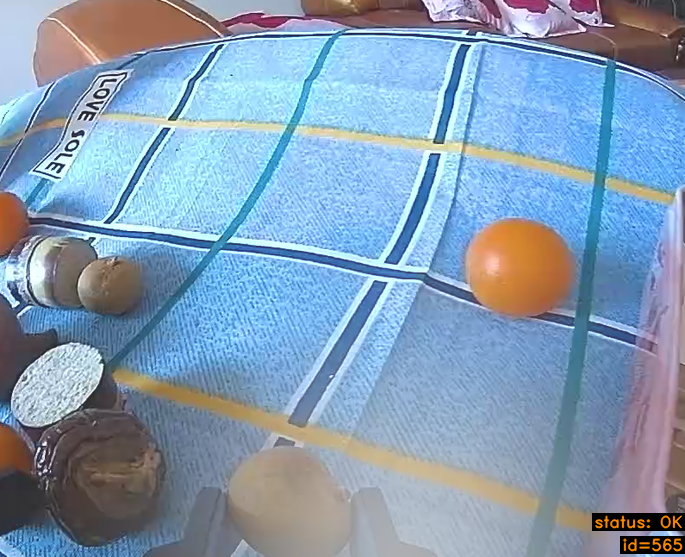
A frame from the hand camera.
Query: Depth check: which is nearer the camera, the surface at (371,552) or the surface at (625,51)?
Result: The surface at (371,552).
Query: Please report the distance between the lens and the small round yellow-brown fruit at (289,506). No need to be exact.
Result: 0.10m.
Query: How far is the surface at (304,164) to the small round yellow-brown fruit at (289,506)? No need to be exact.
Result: 0.19m.
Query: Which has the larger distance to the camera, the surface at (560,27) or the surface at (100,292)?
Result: The surface at (560,27).
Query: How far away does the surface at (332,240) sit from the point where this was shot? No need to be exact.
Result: 0.23m.
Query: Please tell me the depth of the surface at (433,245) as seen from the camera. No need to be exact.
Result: 0.22m.
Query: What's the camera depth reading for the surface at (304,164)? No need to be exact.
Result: 0.26m.
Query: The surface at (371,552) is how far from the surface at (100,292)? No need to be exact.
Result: 0.16m.
